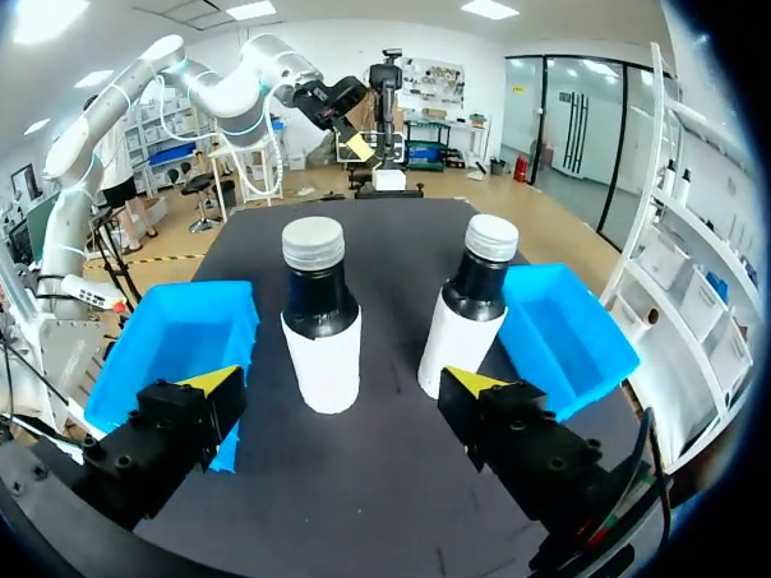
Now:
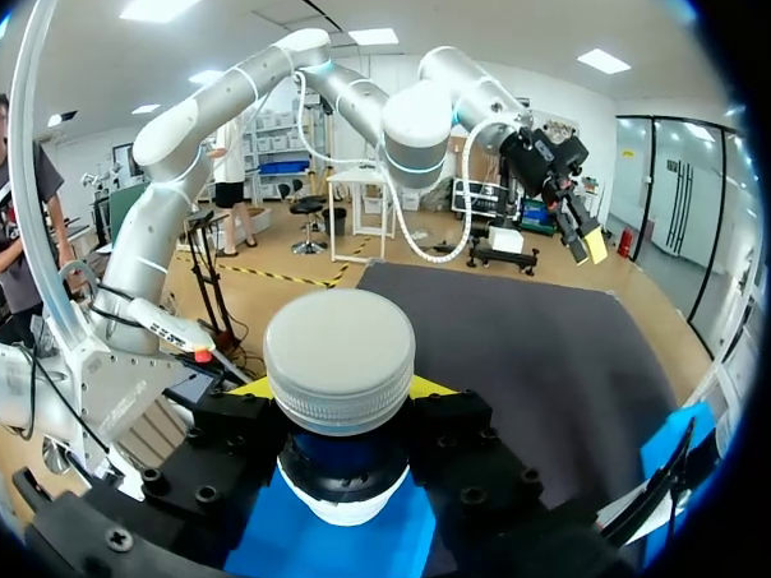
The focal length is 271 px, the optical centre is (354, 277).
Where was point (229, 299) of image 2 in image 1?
[139, 286]
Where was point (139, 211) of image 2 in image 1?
[57, 213]
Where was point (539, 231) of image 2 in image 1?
[428, 168]
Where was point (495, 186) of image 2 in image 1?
[372, 133]
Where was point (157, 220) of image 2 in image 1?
[72, 215]
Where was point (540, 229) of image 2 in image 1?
[429, 166]
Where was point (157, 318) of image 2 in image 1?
[83, 285]
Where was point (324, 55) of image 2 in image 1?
[181, 55]
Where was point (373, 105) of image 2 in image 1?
[210, 90]
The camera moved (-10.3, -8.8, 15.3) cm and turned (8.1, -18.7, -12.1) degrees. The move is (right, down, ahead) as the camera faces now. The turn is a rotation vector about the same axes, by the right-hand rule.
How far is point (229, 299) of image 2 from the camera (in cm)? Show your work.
Same point in image 1: (139, 286)
Lens distortion: too large to triangulate
Depth by eye ≈ 184.4 cm
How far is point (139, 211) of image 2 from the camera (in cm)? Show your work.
Same point in image 1: (57, 213)
Lens distortion: too large to triangulate
Depth by eye ≈ 34.9 cm
